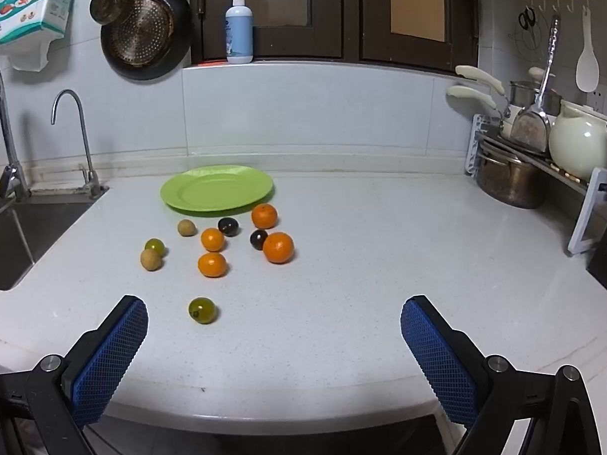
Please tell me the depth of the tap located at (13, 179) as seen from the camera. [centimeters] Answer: The camera is 58.9 centimeters from the tap located at (13, 179).
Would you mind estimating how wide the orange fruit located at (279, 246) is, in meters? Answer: roughly 0.040 meters
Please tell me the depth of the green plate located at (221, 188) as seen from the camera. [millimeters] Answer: I'd say 613 millimeters.
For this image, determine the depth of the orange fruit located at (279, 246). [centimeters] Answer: The depth is 38.3 centimeters.
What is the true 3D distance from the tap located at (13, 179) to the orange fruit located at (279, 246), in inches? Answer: Straight line: 28.8 inches.
